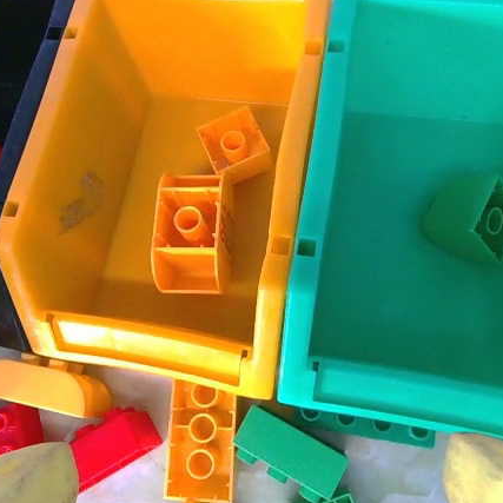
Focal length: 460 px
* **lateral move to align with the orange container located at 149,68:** left 0.060 m
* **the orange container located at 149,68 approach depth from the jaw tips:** 0.218 m
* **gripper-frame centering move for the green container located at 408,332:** right 0.078 m, down 0.049 m
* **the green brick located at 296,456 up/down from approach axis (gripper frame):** down 0.080 m
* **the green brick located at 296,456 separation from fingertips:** 0.114 m
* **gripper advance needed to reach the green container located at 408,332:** 0.130 m
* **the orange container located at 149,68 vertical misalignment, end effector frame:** up 0.073 m
